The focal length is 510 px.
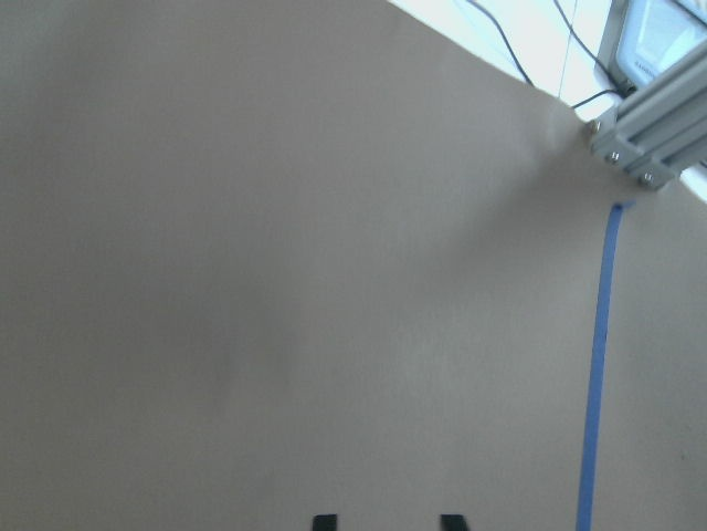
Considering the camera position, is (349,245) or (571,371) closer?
(349,245)

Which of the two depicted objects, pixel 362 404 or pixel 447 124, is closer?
pixel 362 404

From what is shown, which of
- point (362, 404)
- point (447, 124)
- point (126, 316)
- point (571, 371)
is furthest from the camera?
point (447, 124)

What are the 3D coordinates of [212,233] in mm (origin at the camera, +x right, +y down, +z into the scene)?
(-71, -17, 257)

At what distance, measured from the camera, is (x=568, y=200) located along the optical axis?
1.184ft

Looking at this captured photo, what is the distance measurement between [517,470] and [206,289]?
18.9cm

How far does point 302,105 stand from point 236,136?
0.047m

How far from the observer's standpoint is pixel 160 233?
9.72 inches

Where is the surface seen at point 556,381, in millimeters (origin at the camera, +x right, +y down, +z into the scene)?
(120, 67, 306)

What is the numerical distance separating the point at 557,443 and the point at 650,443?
2.87 inches

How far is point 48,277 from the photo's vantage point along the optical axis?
0.223 meters

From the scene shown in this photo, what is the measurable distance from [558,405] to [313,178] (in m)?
0.194

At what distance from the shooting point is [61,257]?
8.94 inches

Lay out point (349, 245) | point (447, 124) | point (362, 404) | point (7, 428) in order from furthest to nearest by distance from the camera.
point (447, 124) > point (349, 245) > point (362, 404) > point (7, 428)

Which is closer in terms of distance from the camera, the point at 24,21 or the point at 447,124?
the point at 24,21

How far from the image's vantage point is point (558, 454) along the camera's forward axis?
0.290m

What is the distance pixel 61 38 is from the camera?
260 mm

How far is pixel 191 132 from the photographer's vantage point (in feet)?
0.887

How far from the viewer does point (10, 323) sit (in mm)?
211

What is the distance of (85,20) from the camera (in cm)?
26.8

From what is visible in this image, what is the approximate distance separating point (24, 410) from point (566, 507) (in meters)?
0.269

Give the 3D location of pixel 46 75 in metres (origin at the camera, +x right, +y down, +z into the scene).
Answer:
(-0.151, -0.095, 0.251)

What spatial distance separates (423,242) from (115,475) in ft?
0.637
